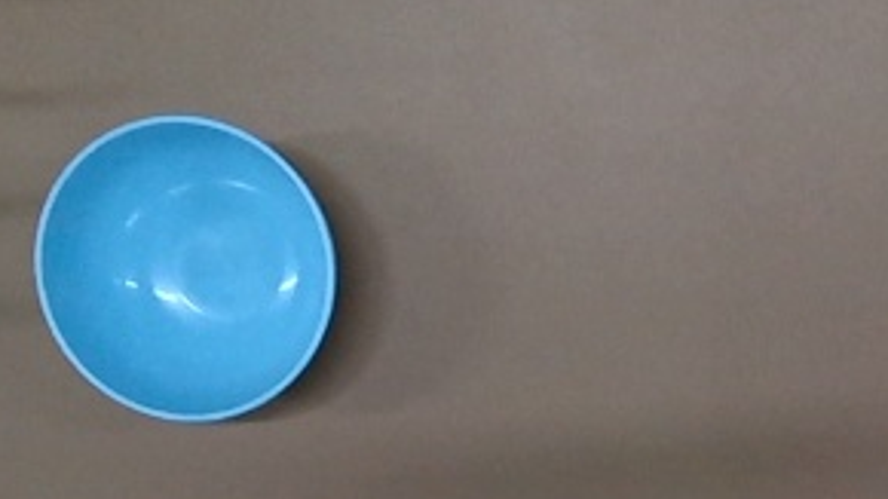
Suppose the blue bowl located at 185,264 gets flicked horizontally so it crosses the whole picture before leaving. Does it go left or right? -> Right
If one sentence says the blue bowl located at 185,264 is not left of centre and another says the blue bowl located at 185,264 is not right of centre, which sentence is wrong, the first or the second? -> The first
